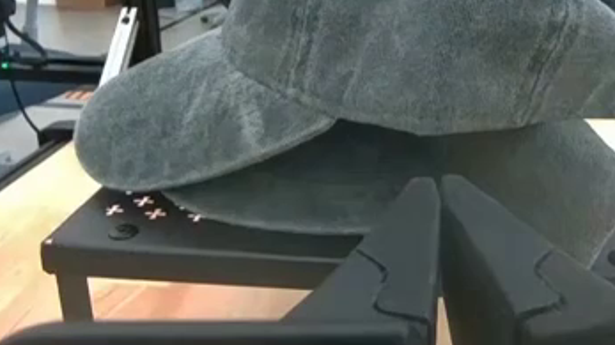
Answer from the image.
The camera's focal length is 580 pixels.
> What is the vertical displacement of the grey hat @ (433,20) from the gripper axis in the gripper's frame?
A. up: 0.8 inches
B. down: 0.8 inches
A.
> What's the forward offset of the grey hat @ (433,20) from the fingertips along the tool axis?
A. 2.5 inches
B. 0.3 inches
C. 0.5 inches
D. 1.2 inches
A.
